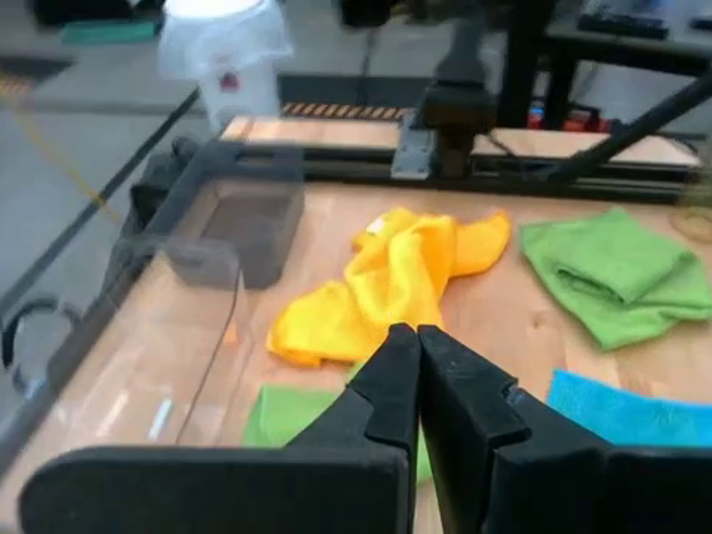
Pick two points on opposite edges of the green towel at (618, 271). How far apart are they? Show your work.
Real size ≈ 15.8 cm
Opposite edges: (552, 294), (684, 249)
Size in the image = √((684 - 552)² + (294 - 249)²) = 139 px
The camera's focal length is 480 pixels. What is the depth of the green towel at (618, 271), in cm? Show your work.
Distance from the camera = focal length × real size / size in the image = 480 × 15.8 / 139 = 54.6 cm
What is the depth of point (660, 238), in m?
0.55
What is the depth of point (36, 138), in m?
2.64
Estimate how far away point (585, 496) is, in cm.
3.7
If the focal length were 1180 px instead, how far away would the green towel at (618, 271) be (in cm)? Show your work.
Distance from the camera = focal length × real size / size in the image = 1180 × 15.8 / 139 = 134.1 cm
